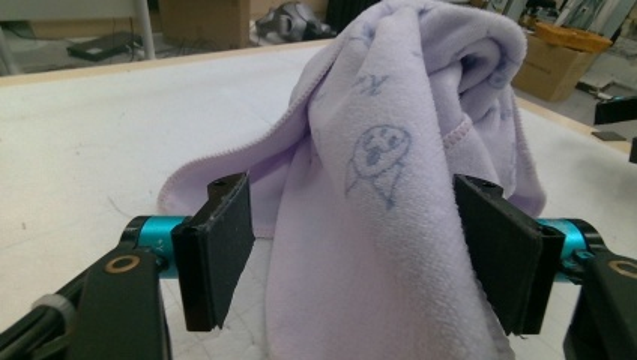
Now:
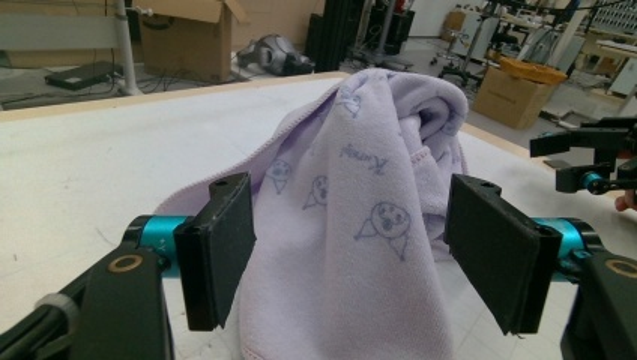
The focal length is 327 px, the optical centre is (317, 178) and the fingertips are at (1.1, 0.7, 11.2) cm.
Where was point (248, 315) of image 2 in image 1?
[275, 308]
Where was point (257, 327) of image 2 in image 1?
[282, 323]
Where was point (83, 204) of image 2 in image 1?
[94, 171]
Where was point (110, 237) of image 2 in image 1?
[122, 207]
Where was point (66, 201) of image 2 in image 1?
[77, 168]
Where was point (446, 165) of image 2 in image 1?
[493, 125]
